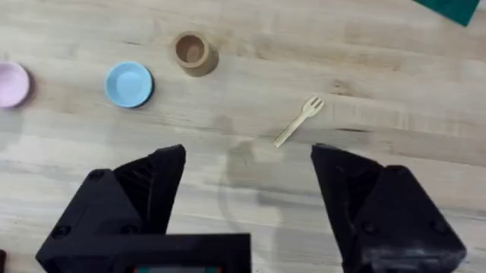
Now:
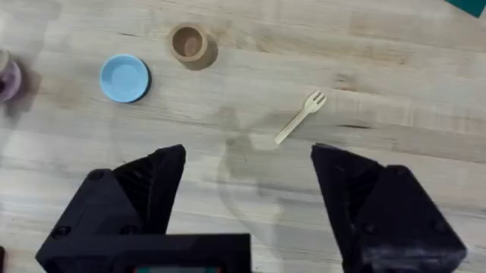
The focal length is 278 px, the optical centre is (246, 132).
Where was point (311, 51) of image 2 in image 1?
[308, 58]
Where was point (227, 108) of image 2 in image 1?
[227, 113]
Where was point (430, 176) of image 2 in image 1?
[427, 178]
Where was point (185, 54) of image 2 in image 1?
[187, 60]
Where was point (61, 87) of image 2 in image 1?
[66, 93]
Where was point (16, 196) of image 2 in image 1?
[18, 200]
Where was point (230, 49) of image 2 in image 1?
[230, 57]
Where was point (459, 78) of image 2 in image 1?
[450, 83]
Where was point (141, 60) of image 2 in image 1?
[145, 67]
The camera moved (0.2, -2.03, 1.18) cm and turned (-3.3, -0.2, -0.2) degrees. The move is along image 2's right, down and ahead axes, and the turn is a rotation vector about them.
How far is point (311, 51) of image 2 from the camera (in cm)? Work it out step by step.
Match in image 1: (308, 58)
Lens distortion: small
Corrected for the turn = (308, 58) rotated by (3.3, 0.2, 0.2) degrees = (310, 41)
Shift in y = 41 - 51 = -10 px
Pixels from centre = 41 - 132 = -91 px
Depth = (focal length × move down - pixels from centre × move ahead) / shift = (278 × (-2.03) - (-91) × 1.18) / (-10) = (-564.34 - (-107.38)) / (-10) = -456.96 / (-10) = 45.7 cm
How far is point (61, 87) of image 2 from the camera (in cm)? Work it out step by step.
Match in image 1: (66, 93)
Lens distortion: small
Corrected for the turn = (66, 93) rotated by (3.3, 0.2, 0.2) degrees = (66, 76)
Shift in y = 76 - 87 = -11 px
Pixels from centre = 76 - 132 = -56 px
Depth = (focal length × move down - pixels from centre × move ahead) / shift = (278 × (-2.03) - (-56) × 1.18) / (-11) = (-564.34 - (-66.08)) / (-11) = -498.26 / (-11) = 45.3 cm
